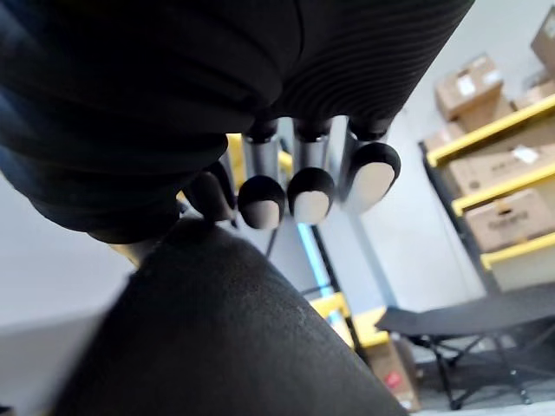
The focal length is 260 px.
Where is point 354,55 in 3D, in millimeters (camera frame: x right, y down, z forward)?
(20, -39, 63)

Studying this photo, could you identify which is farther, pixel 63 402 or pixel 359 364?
pixel 359 364

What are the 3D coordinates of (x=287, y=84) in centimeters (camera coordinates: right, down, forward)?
(0.4, -3.8, 7.3)

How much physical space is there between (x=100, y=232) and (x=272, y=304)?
2.11 inches

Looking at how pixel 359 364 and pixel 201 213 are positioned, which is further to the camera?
pixel 201 213

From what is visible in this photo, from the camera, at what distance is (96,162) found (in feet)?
0.162

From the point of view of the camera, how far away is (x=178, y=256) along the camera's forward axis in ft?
0.244

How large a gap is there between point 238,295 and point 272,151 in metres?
0.077

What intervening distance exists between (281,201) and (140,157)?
0.215 feet

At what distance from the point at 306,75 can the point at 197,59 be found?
0.118ft

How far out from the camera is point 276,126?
0.373 feet

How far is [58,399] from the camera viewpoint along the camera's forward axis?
0.047 meters

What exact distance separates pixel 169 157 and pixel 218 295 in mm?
33

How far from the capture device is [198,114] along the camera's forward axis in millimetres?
53

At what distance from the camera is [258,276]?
74 millimetres

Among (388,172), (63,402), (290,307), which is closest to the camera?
(63,402)

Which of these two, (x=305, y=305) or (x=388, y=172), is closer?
(x=305, y=305)

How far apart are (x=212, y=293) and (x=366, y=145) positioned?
80mm

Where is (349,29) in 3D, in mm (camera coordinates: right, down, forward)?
(16, -40, 55)

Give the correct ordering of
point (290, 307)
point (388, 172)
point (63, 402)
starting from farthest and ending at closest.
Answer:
point (388, 172), point (290, 307), point (63, 402)

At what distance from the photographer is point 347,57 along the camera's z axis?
63mm

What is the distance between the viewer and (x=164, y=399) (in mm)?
44

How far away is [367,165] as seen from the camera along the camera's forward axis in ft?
0.331
